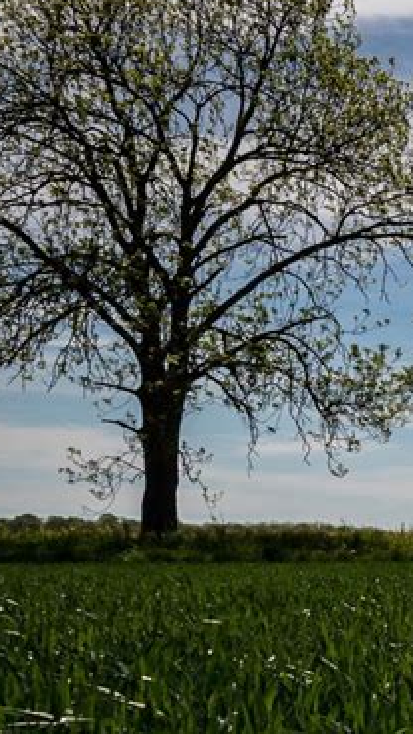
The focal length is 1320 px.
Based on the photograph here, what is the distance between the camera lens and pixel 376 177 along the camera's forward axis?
31.5 metres

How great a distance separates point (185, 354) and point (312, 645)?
81.3ft

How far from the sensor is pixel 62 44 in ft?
100

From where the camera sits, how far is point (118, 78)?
101 feet

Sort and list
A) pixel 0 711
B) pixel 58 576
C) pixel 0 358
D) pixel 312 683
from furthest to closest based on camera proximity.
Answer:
pixel 0 358, pixel 58 576, pixel 312 683, pixel 0 711

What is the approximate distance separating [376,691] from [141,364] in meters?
26.5

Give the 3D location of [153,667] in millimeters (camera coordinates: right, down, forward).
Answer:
(-204, 1181, 5238)

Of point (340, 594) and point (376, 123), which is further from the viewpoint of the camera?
point (376, 123)

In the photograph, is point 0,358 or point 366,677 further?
point 0,358

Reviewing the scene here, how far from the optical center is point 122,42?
30949 millimetres

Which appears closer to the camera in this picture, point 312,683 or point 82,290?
point 312,683

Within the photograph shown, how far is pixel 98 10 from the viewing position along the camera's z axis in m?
30.7

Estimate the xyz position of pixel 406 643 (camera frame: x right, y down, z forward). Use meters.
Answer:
(0.95, 1.31, 6.24)

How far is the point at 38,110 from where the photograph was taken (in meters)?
30.5

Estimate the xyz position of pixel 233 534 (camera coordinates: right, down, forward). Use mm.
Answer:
(623, 3829, 30284)

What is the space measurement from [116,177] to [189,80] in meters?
2.89

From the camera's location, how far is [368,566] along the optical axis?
1911cm

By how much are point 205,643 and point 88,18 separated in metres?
26.4

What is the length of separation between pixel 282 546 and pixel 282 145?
9671 mm

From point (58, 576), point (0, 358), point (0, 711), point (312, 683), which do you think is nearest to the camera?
point (0, 711)

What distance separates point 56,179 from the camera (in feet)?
102

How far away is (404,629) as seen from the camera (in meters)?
6.94

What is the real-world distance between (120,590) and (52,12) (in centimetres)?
2219
